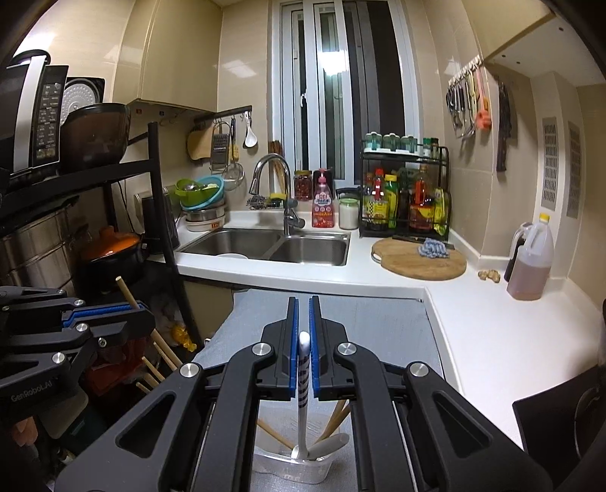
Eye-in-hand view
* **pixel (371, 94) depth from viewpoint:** 38.1 inches
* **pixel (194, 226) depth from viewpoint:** 43.6 inches
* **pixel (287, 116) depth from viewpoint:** 44.9 inches
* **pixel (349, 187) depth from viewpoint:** 46.0 inches
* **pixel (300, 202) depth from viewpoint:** 45.7 inches
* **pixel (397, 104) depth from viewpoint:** 37.3 inches
